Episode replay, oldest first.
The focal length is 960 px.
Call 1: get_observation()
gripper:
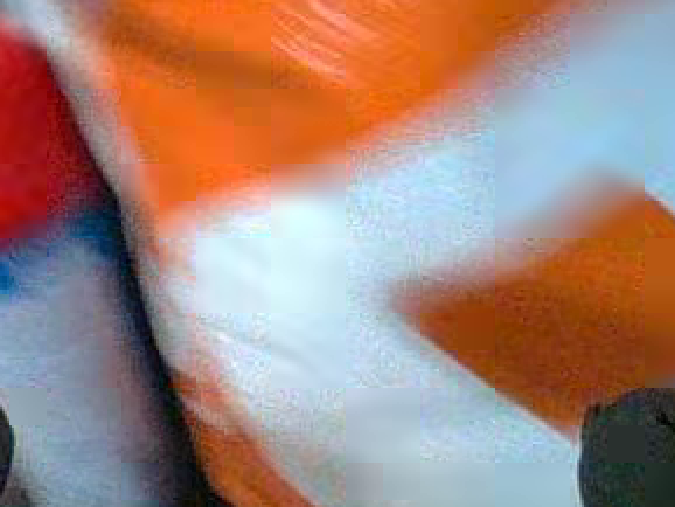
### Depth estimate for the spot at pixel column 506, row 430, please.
22.1 centimeters

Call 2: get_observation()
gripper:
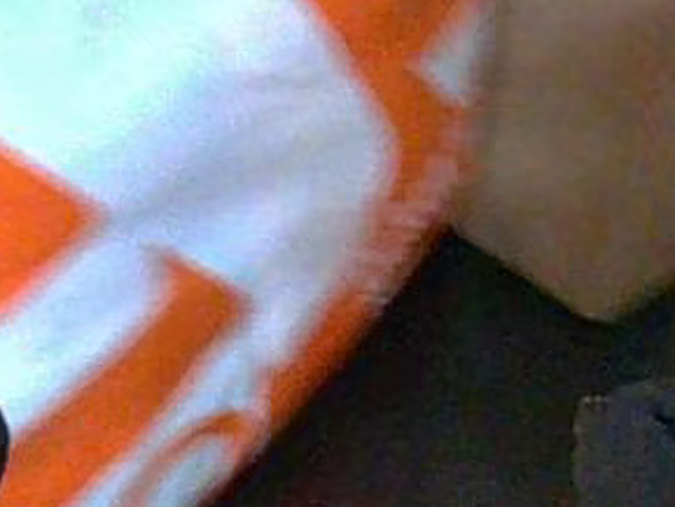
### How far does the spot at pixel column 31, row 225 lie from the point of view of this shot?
19.9 centimeters

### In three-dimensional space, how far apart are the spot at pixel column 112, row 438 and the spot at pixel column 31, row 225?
7.4 centimeters

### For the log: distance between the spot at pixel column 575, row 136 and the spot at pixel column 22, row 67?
22.6 centimeters

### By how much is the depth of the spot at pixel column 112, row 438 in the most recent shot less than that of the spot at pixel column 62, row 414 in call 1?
7.7 centimeters

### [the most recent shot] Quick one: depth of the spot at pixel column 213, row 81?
21.9 centimeters

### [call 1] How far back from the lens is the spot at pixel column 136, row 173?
24.8 centimeters

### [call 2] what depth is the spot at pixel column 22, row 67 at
18.4 centimeters

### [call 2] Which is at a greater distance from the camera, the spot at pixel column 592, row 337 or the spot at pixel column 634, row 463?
the spot at pixel column 592, row 337

